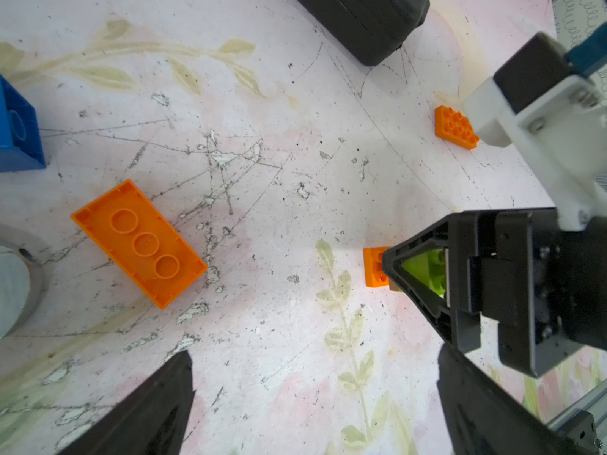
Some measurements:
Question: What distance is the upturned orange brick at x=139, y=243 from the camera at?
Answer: It's 146 mm away.

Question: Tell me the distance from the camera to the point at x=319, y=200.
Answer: That's 211 mm.

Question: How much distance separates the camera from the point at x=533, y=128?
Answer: Somewhere near 126 mm.

